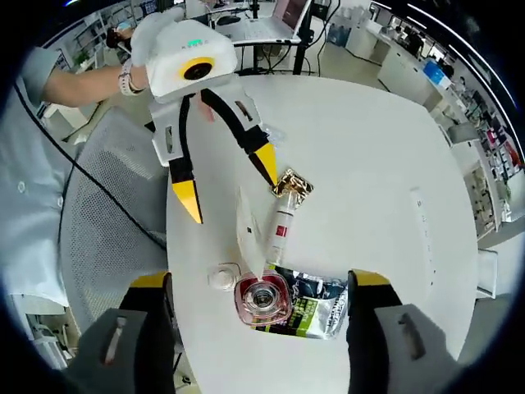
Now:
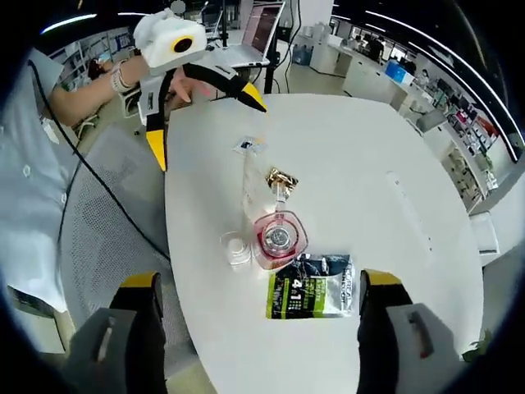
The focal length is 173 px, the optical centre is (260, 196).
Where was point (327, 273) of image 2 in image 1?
[321, 296]
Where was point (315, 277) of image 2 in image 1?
[307, 297]
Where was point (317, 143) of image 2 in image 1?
[342, 143]
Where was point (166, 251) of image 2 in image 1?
[164, 244]
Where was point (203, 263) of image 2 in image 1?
[198, 265]
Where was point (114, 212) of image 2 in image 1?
[112, 208]
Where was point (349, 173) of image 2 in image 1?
[372, 186]
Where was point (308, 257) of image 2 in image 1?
[305, 276]
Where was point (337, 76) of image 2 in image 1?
[373, 63]
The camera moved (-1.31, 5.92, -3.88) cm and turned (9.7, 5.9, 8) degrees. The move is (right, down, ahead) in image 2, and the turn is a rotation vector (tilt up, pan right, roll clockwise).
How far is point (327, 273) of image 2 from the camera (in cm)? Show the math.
In image 1: (321, 296)
Lens distortion: too large to triangulate
Estimated depth ~ 25.9 cm
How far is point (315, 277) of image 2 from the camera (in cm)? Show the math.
In image 1: (307, 297)
Lens distortion: too large to triangulate
Estimated depth ~ 25.7 cm
